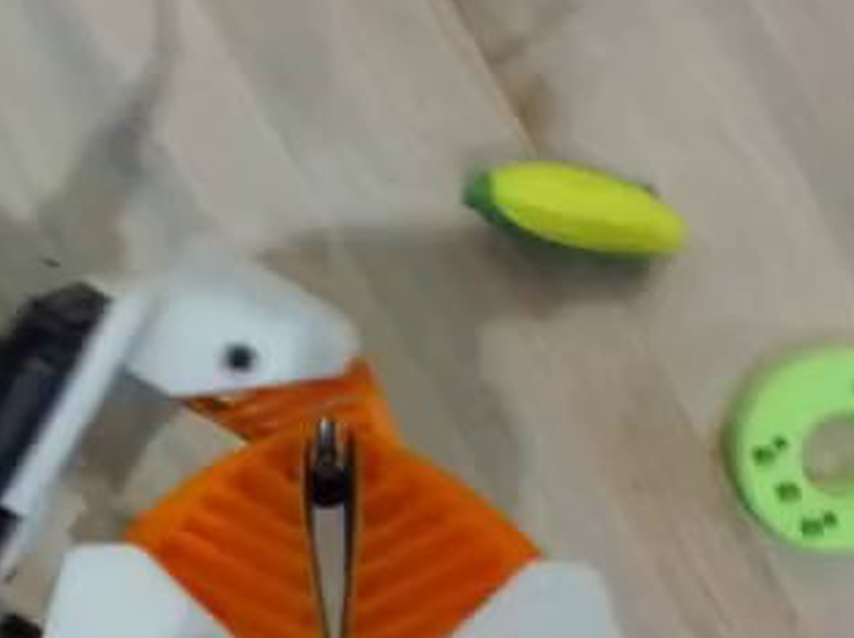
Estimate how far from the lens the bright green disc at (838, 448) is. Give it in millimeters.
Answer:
446
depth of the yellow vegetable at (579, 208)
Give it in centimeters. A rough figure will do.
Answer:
41
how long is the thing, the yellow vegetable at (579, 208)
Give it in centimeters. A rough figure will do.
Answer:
9
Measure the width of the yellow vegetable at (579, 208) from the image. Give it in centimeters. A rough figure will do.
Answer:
4
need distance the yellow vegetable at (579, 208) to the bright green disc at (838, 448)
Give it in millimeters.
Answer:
165
